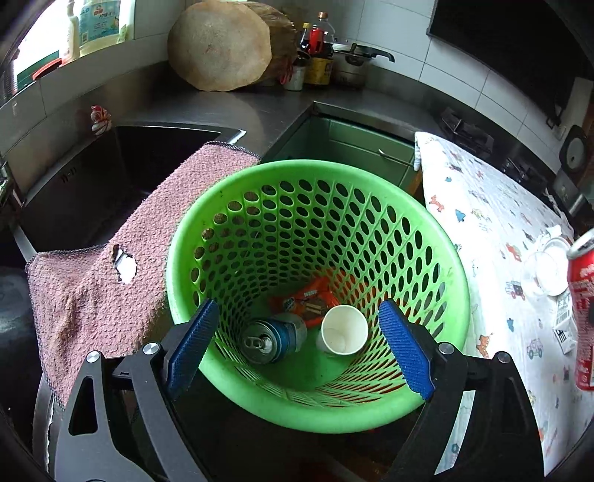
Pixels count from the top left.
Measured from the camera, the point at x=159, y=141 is 14.9 inches away.
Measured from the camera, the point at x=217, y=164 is 11.1 inches away.
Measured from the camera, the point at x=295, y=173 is 10.4 inches away.
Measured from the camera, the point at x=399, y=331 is 3.6 inches away.
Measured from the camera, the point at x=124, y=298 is 5.9 inches away.
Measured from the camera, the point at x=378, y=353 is 10.1 inches away.
